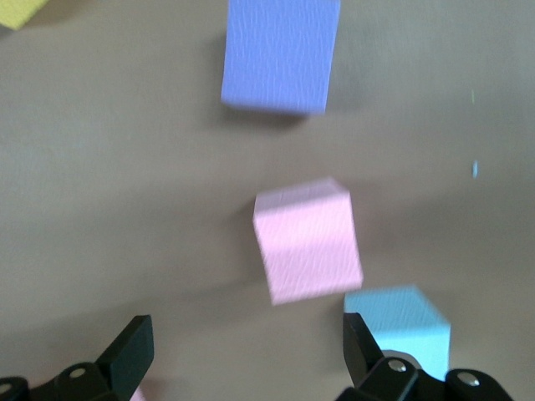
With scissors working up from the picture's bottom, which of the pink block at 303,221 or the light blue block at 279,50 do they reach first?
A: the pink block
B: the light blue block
A: the pink block

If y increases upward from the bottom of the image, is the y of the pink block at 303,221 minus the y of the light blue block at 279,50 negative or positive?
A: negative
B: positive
A: negative

